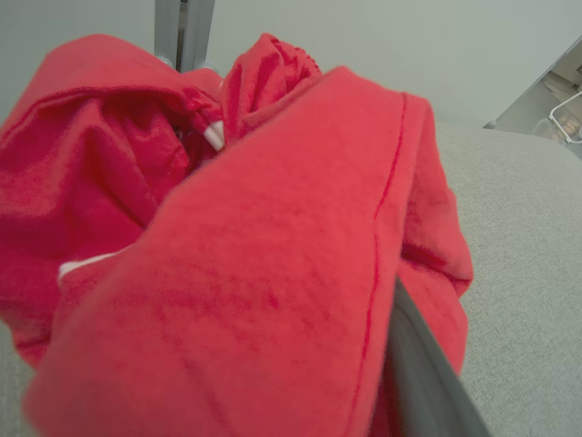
The distance between the camera and the spot at (x=440, y=48) comes out to 64.4 centimetres.
Straight-line distance, the spot at (x=538, y=17) to the spot at (x=440, y=48): 27.2 centimetres.
From the spot at (x=342, y=39) to the spot at (x=12, y=76) it is 54.2 centimetres.
